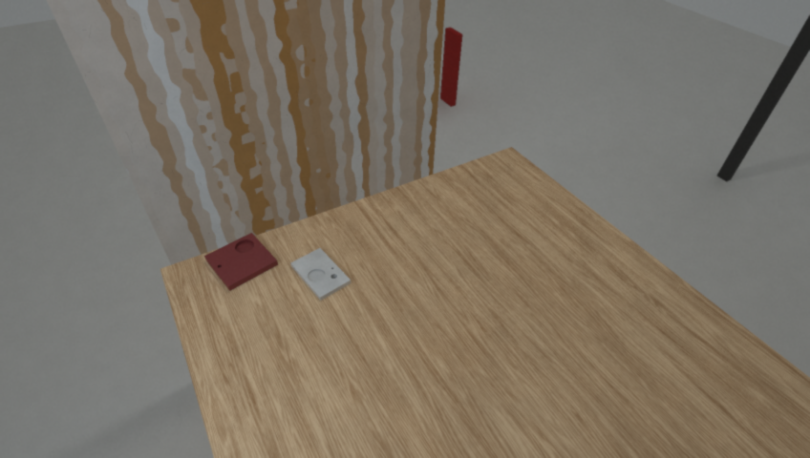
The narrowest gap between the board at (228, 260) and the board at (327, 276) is 25 mm.
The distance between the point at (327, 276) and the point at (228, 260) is 189 mm.
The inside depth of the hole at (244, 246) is 8 mm.
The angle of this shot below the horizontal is 44°.
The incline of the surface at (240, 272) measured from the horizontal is 0°.
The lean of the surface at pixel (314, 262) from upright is 90°.
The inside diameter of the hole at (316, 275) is 32 mm.
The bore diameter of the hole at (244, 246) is 36 mm.
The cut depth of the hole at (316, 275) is 4 mm.
